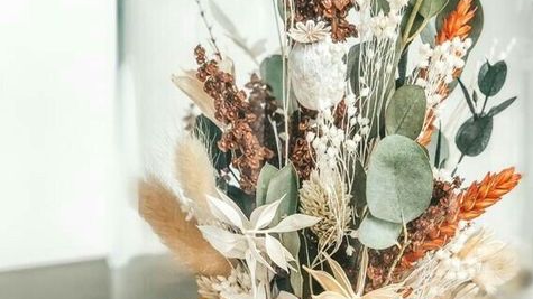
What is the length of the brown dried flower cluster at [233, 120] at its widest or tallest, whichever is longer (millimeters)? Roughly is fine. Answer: 51 millimeters.
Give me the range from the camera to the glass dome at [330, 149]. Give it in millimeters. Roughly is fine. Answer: 497 millimeters.
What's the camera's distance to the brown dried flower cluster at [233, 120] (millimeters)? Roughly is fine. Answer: 511 millimeters.
